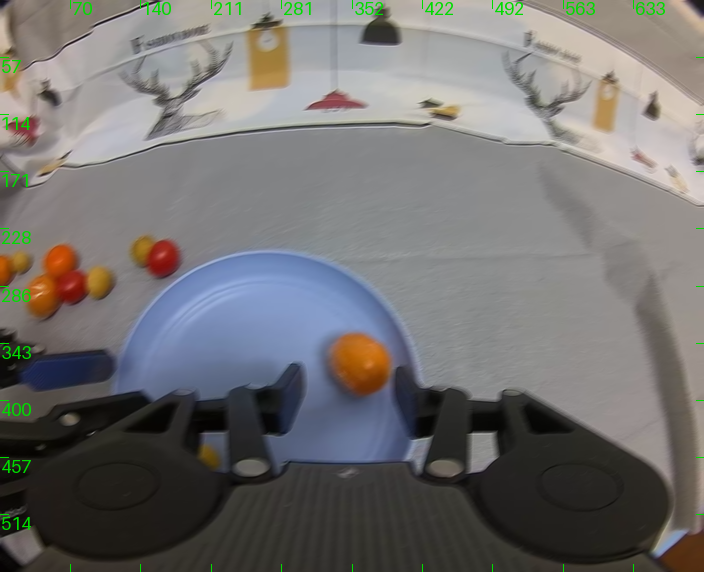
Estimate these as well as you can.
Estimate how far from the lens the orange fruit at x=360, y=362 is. 190 mm
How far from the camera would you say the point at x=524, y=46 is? 368 mm
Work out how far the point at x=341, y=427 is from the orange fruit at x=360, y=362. 45 mm
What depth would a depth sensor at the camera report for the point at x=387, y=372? 193 mm
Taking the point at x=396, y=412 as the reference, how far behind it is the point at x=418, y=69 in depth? 223 mm
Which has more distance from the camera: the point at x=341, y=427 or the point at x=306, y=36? the point at x=306, y=36
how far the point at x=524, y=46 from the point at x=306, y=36 354 mm
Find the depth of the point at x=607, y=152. 420 mm
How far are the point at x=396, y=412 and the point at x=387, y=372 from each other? 27 mm
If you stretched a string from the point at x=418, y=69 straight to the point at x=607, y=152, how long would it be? 375 mm
